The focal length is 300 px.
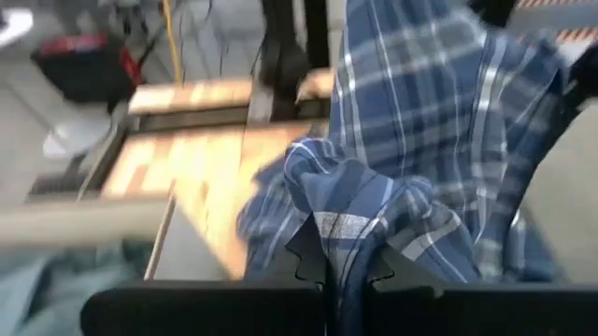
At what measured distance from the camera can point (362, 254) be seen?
71 millimetres

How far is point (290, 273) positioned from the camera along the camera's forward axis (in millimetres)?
62

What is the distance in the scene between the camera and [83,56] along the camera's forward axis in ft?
5.745

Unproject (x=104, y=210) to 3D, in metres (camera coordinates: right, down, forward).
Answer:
(-0.196, 0.039, 0.298)

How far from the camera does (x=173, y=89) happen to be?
2.503 ft

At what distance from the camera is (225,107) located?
0.687 m

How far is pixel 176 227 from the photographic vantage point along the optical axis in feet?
0.960

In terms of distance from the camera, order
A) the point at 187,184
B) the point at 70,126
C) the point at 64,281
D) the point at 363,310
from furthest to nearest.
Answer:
the point at 70,126 > the point at 187,184 > the point at 64,281 > the point at 363,310

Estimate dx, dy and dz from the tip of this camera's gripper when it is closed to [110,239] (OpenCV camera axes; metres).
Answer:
(-0.219, 0.056, 0.220)

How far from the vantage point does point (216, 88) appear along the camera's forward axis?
2.453 ft

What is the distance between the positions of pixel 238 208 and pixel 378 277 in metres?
0.482

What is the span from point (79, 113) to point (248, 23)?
57.74 inches

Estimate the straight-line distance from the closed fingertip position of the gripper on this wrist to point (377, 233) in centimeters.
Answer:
3.1

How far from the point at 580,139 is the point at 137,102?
1.825 meters

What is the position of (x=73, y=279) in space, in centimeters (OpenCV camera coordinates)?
(-21.6, 10.3, 28.3)

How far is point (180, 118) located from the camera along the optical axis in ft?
2.239

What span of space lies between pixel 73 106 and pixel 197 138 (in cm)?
193.3

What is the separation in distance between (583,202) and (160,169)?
60.06 inches

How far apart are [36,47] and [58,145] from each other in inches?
24.15

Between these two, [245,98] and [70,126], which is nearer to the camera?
[245,98]

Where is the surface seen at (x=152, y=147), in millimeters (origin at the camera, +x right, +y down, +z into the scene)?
(-320, -52, 649)

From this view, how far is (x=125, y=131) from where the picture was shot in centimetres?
66.8

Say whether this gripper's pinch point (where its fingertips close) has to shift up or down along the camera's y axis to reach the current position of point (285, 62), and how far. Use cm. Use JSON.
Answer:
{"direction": "up", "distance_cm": 21.0}

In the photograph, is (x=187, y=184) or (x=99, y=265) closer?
(x=99, y=265)

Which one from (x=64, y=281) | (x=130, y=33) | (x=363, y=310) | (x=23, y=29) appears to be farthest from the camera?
(x=130, y=33)

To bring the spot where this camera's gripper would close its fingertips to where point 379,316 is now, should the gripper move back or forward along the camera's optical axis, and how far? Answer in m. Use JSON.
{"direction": "back", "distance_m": 0.053}

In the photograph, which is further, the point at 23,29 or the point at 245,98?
the point at 23,29
